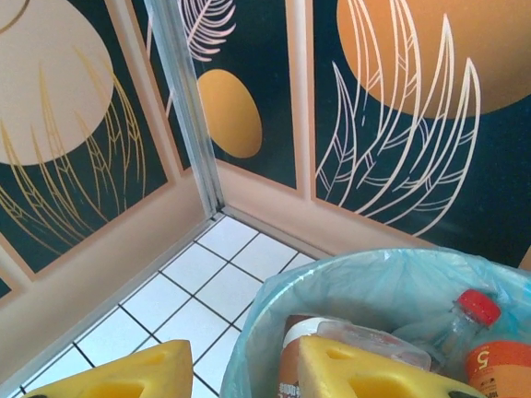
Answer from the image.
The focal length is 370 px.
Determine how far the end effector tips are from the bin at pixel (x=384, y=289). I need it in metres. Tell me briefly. Roughly 0.27 m.
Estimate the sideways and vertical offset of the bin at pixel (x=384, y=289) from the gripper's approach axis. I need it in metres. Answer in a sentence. Move the gripper 0.13 m right and 0.13 m down.
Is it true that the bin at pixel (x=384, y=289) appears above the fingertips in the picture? Yes.
